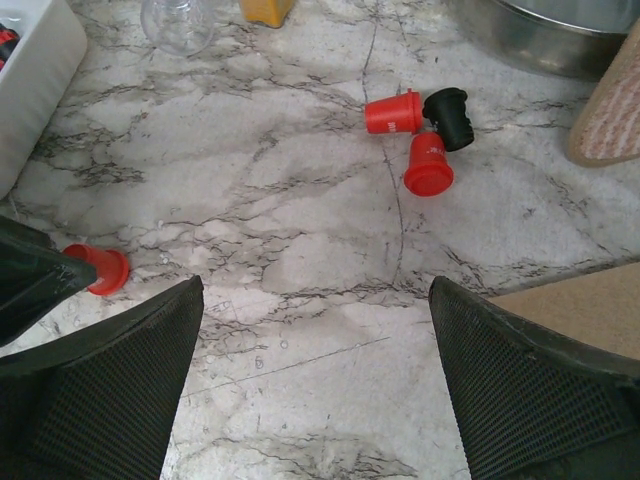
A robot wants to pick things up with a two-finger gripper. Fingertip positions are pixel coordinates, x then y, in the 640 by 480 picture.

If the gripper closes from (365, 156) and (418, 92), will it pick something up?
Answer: Yes

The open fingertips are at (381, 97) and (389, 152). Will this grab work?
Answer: Yes

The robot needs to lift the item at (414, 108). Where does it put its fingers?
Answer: [[365, 97], [379, 156]]

